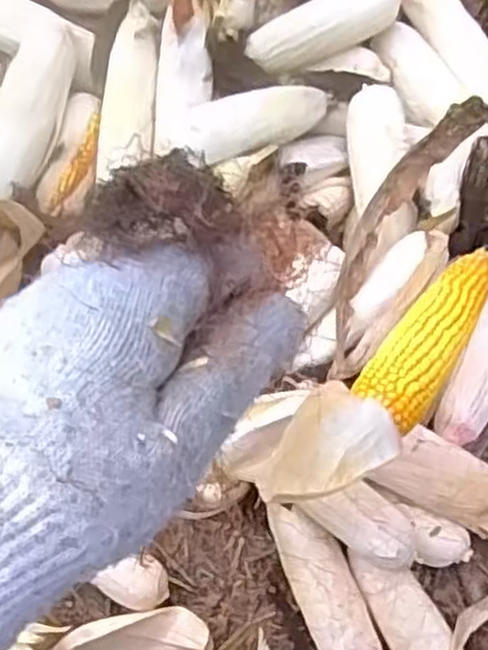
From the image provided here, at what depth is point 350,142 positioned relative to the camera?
2.768 feet

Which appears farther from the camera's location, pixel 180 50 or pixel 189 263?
pixel 180 50

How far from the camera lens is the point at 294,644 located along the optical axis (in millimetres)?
691

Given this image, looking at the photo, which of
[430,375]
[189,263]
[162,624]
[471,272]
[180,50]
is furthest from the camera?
[180,50]

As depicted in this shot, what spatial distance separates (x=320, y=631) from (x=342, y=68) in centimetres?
61.5

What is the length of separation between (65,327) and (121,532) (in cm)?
6.0

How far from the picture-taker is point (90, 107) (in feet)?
2.849

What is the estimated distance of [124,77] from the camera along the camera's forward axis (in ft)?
2.808

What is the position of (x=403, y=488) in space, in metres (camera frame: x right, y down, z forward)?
(0.148, 0.152, 0.685)

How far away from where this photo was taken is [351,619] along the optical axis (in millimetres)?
662

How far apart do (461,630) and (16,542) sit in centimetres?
59.5

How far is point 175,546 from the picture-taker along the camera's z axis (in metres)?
0.723

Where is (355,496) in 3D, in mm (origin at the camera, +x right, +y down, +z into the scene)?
(100, 156, 665)

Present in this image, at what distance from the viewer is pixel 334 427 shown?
0.469 metres

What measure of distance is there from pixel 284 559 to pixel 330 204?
38.3 cm

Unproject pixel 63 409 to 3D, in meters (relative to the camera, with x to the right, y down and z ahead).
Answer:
(-0.049, 0.023, 0.200)

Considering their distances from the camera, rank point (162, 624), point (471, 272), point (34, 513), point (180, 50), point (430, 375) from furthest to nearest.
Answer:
1. point (180, 50)
2. point (162, 624)
3. point (471, 272)
4. point (430, 375)
5. point (34, 513)

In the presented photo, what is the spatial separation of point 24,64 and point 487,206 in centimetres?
50.0

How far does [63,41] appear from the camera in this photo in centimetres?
85.2

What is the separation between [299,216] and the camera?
839 mm

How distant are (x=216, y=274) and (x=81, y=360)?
0.049 m

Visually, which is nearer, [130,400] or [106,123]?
[130,400]
